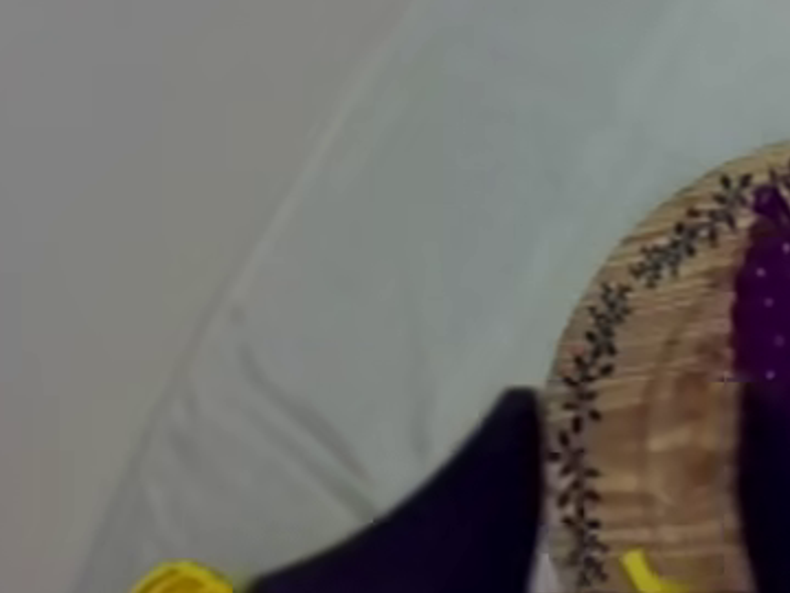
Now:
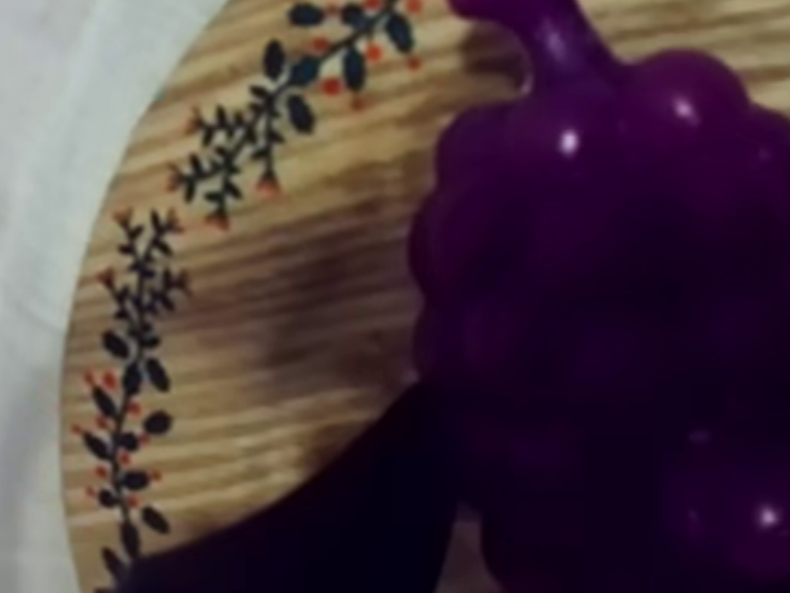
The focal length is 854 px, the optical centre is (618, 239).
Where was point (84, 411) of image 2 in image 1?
[567, 366]
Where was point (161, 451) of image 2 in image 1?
[605, 382]
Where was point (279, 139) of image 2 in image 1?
[679, 257]
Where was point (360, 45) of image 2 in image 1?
[715, 225]
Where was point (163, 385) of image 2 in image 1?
[613, 353]
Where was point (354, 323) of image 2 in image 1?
[704, 330]
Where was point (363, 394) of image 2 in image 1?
[702, 360]
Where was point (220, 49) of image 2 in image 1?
[656, 222]
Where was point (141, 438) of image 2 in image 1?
[596, 377]
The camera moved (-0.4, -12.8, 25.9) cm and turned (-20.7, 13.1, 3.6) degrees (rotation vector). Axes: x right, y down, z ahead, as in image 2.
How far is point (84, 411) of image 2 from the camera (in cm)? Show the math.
In image 1: (567, 366)
Lens distortion: too large to triangulate
Depth ≈ 16.7 cm
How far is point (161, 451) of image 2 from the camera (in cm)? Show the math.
In image 1: (605, 382)
Lens distortion: too large to triangulate
Depth ≈ 16.7 cm
